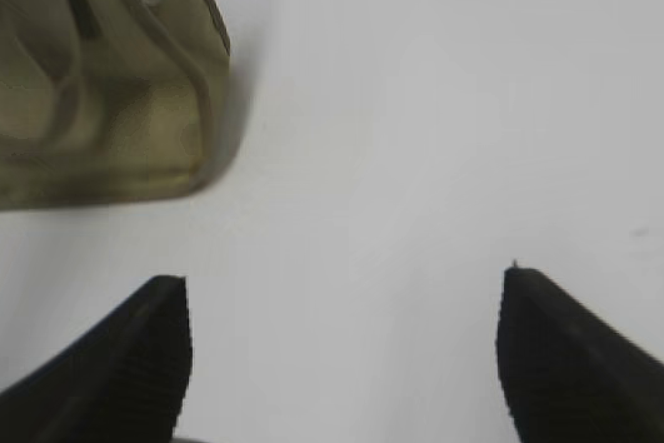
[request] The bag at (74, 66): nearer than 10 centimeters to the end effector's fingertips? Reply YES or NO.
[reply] NO
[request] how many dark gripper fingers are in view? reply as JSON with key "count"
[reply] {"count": 2}
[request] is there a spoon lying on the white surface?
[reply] No, there's no spoon in view.
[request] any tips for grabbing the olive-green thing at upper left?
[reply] It looks soft and is cut off by the frame, so move the camera to see all of it first, then pinch a fold or raised edge gently.
